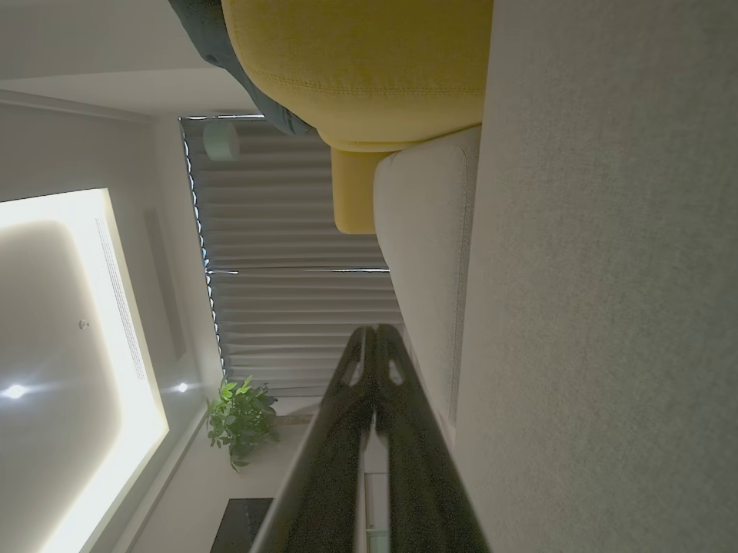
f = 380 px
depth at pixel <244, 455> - 3.446 m.
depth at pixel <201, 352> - 4.217 m.
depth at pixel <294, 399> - 4.409 m.
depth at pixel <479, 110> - 0.556 m.
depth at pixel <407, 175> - 1.048 m.
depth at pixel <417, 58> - 0.483 m.
